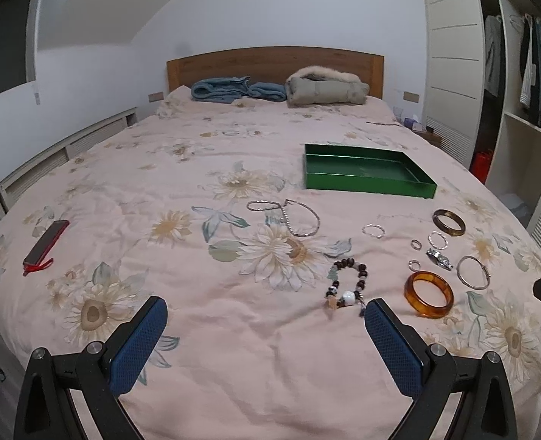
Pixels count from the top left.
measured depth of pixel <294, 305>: 9.6 inches.
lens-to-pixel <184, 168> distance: 22.7 inches.
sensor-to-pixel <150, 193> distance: 18.4 inches.
